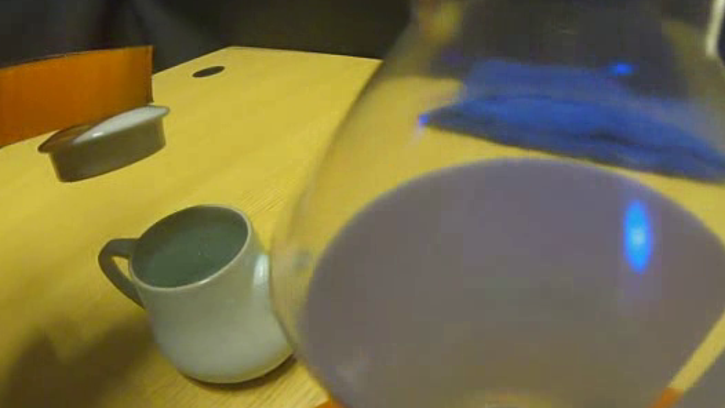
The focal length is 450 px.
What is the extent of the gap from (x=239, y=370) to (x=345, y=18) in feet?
1.727

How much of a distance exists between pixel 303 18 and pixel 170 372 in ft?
1.862

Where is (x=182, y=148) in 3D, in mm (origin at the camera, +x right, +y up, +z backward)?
(-182, 57, -405)

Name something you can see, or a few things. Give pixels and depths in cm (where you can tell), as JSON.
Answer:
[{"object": "clear water bottle", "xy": [535, 233]}, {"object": "open pale teapot", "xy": [204, 288], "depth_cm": 15.3}, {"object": "lid", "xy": [108, 141]}]

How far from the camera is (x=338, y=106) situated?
1.456ft

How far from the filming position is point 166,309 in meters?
0.158

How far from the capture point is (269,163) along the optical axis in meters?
0.355

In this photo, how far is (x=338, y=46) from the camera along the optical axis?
0.591 m

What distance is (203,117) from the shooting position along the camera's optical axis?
468 millimetres

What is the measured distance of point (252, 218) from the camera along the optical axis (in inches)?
11.39

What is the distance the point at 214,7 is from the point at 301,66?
0.839ft

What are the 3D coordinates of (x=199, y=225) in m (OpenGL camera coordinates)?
(-0.077, -0.011, -0.194)

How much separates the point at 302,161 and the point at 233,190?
0.063m

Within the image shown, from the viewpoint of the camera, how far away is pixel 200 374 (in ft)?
0.558

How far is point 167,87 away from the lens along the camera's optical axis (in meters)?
0.593
